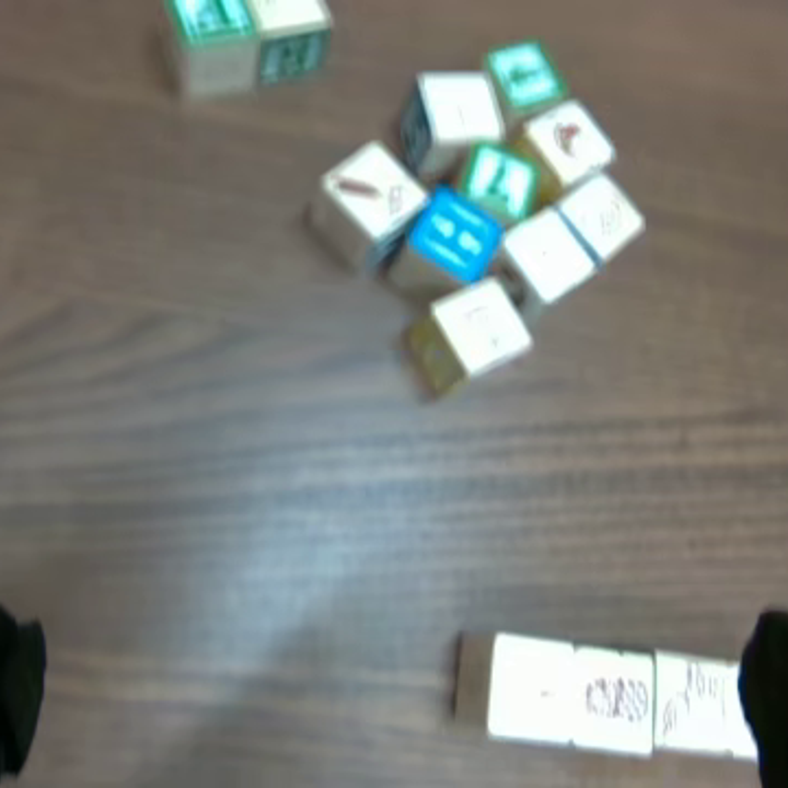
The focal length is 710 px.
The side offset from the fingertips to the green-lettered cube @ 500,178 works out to 5 cm to the right.
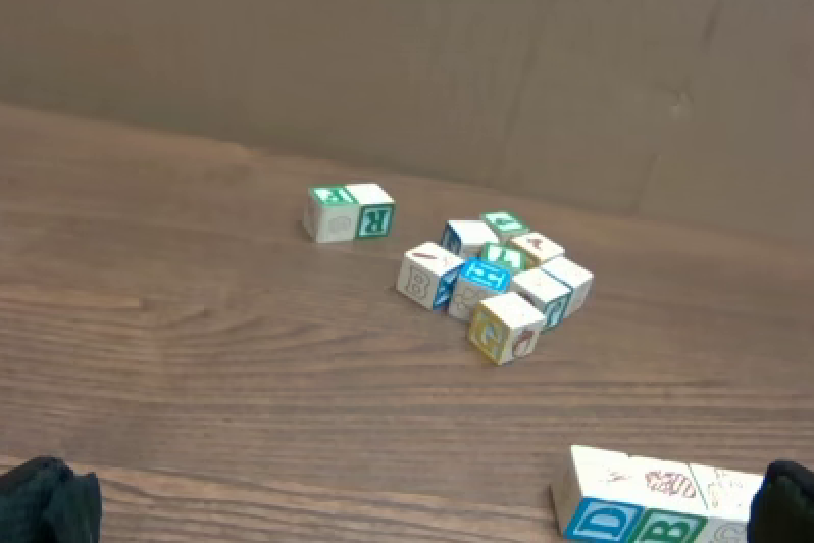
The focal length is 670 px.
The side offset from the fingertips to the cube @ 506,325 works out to 6 cm to the right.
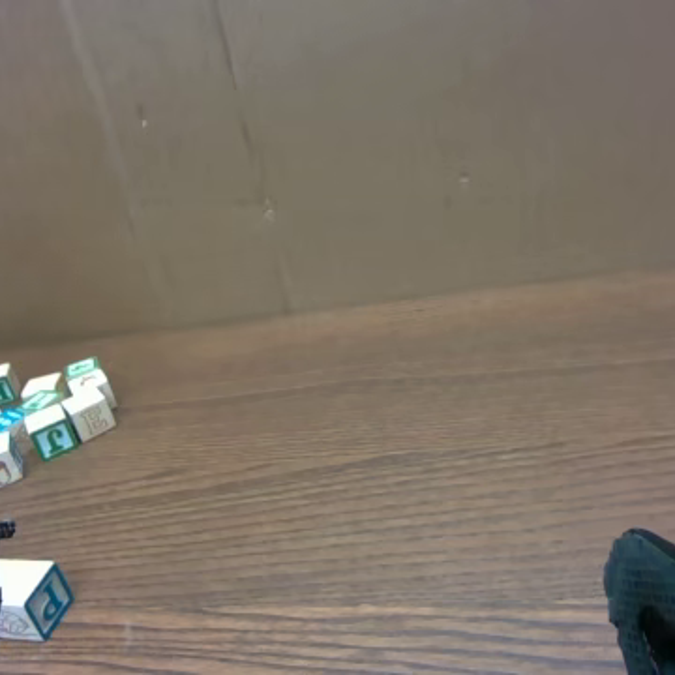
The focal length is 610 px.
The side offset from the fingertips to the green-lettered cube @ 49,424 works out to 21 cm to the left.
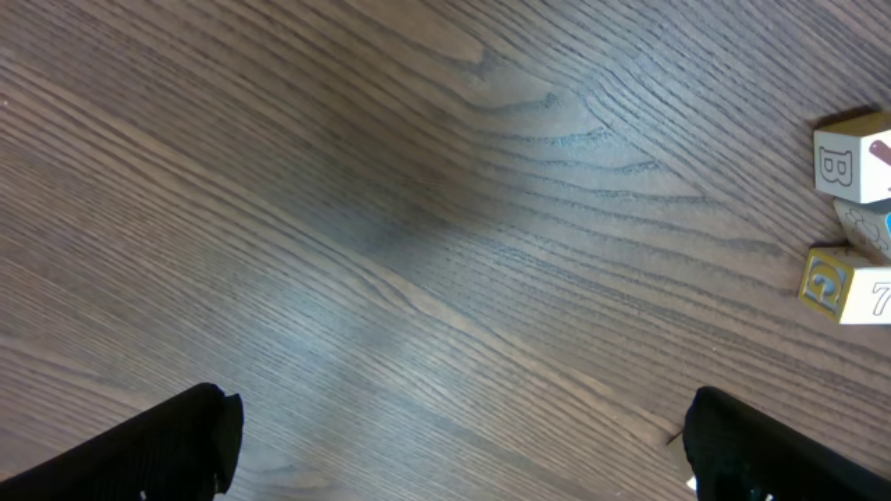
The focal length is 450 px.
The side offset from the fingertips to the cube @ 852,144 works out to 17 cm to the right.
